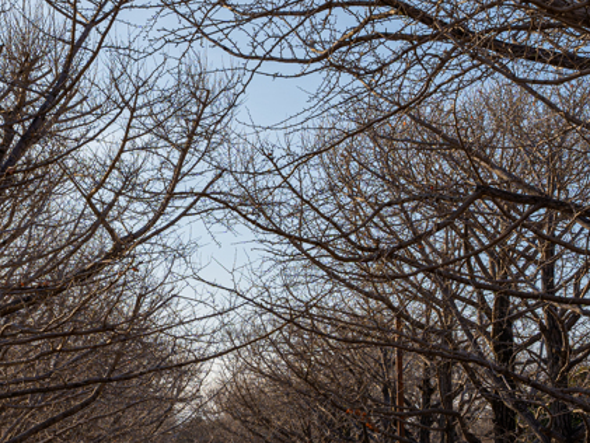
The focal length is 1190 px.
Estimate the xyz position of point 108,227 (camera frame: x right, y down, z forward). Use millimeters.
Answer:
(-1742, 59, 11007)

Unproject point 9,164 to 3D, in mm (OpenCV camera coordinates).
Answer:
(-2343, -466, 9637)

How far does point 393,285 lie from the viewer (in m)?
18.3

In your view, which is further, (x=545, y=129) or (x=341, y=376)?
(x=341, y=376)

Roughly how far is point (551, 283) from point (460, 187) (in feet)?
26.4

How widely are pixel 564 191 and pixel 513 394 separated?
282 cm

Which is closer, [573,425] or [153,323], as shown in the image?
[573,425]

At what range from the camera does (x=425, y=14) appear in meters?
8.09

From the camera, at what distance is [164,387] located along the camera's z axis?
28516 mm

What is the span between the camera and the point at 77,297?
15286 mm

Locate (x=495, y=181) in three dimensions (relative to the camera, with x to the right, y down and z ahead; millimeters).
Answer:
(2108, -413, 12746)

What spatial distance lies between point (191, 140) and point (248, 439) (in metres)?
35.9

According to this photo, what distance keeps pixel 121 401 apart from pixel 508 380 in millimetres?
13534

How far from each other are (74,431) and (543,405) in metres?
10.5

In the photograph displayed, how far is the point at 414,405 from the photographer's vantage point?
1180 inches

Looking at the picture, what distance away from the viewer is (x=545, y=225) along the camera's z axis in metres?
11.8

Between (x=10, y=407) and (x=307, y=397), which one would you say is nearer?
(x=10, y=407)

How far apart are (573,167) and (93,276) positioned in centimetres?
581

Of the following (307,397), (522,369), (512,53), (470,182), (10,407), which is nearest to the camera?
(512,53)

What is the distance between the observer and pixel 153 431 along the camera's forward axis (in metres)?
34.5

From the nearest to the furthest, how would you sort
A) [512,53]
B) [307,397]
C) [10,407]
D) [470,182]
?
[512,53] < [470,182] < [10,407] < [307,397]

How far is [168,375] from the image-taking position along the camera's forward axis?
29315mm

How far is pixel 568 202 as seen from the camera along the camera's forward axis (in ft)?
30.4
